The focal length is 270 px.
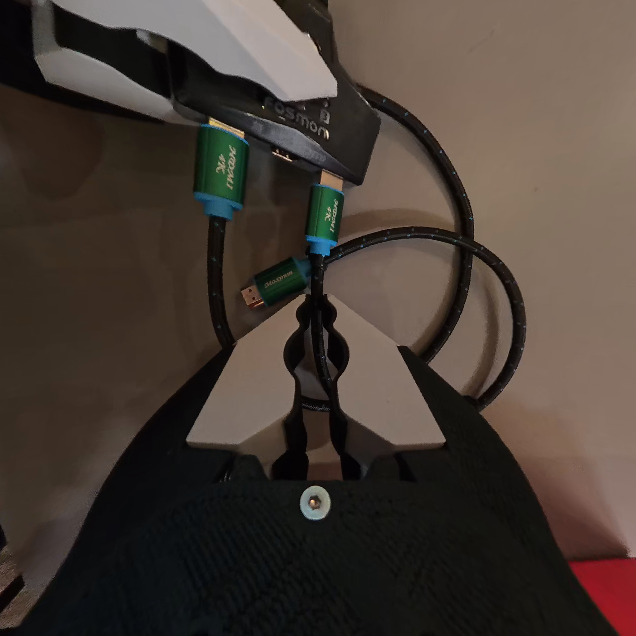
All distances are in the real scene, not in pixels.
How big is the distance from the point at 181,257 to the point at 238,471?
130mm

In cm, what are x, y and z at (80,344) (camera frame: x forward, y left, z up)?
(15.0, 13.3, -1.5)

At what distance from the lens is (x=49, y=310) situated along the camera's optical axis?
146mm

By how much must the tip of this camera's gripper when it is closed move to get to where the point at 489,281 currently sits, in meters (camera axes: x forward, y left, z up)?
(0.018, -0.111, 0.010)

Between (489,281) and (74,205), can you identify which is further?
(489,281)

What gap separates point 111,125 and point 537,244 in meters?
0.257

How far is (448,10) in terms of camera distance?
0.151 m

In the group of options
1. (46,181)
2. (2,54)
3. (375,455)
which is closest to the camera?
(375,455)

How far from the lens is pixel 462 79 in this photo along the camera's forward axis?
156 mm

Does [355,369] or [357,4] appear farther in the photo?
[357,4]

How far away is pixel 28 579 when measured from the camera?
15.9cm

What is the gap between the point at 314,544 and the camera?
1.77 inches

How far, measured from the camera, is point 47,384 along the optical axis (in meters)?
0.150

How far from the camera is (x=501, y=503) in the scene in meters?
0.054

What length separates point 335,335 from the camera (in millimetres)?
102

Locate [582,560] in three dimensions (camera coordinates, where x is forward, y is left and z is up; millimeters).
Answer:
(201, -200, -183)

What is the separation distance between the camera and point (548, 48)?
0.521 feet

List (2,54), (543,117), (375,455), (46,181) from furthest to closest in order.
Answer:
(543,117), (46,181), (2,54), (375,455)

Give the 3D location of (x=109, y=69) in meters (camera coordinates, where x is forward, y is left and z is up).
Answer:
(0.094, 0.073, 0.088)

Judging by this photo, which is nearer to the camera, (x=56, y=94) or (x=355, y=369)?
(x=355, y=369)

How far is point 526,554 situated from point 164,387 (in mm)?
168

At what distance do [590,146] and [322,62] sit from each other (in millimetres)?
182

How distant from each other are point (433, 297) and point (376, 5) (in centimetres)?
16.6

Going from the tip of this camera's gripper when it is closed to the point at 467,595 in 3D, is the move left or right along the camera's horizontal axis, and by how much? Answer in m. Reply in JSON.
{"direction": "right", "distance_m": 0.023}

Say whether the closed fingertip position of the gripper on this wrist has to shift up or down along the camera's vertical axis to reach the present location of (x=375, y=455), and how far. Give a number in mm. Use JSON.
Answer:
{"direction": "down", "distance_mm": 48}

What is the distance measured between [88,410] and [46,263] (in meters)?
0.085

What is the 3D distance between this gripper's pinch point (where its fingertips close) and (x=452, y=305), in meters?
0.086
